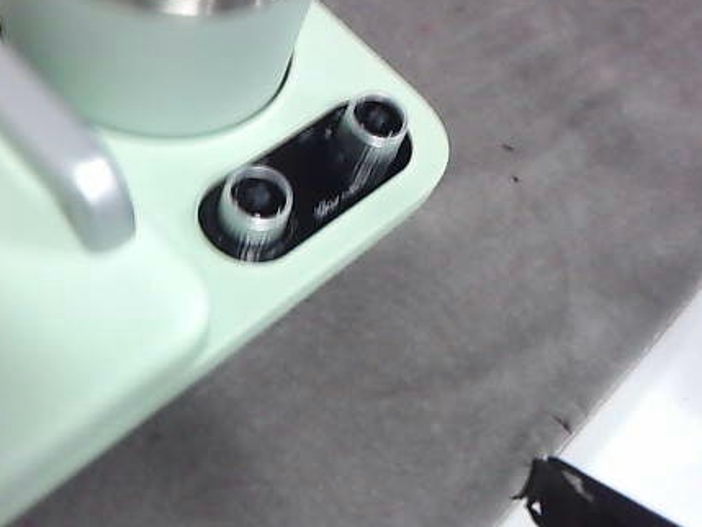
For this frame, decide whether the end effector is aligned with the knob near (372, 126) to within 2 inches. no
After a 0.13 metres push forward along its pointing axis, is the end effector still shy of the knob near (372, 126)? yes
